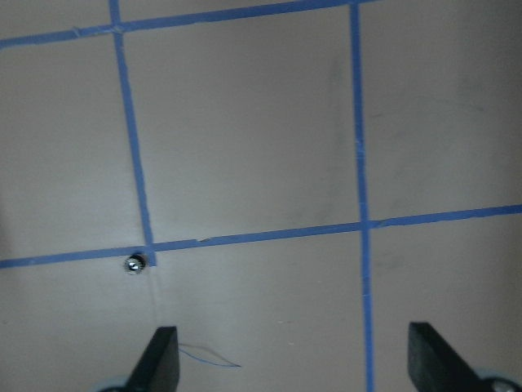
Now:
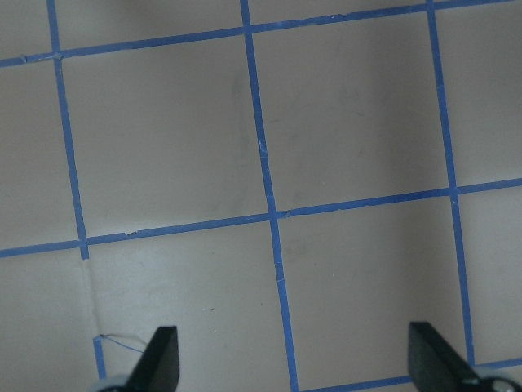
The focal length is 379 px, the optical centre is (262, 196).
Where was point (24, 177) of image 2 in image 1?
[83, 174]
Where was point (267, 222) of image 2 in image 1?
[358, 232]
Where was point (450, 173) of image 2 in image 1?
out of view
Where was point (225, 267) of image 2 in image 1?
[307, 279]
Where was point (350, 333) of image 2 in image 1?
hidden
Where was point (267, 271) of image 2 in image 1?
[354, 285]
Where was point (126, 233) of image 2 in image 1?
[198, 240]
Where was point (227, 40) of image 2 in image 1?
[326, 13]
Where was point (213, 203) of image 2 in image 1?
[297, 210]
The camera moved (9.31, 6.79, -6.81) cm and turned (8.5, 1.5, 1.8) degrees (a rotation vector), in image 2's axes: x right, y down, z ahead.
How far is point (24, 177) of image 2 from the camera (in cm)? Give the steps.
In image 1: (83, 174)
Lens distortion: small
Corrected for the turn = (83, 174) rotated by (-8.5, -1.5, -1.8) degrees = (70, 236)
Parallax in y = 236 - 177 = 59 px
Pixels from centre = 236 - 196 = 40 px
Depth = (focal length * move down - pixels from centre * move ahead) / parallax = (379 * 6.79 - 40 * (-6.81)) / 59 = (2573.41 - (-272.4)) / 59 = 2845.81 / 59 = 48.2 cm
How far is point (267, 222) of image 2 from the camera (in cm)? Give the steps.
In image 1: (358, 232)
Lens distortion: small
Corrected for the turn = (358, 232) rotated by (-8.5, -1.5, -1.8) degrees = (352, 287)
Parallax in x = 352 - 267 = 85 px
Pixels from centre = 352 - 262 = 90 px
Depth = (focal length * move right - pixels from centre * move ahead) / parallax = (379 * 9.31 - 90 * (-6.81)) / 85 = (3528.49 - (-612.9)) / 85 = 4141.39 / 85 = 48.7 cm
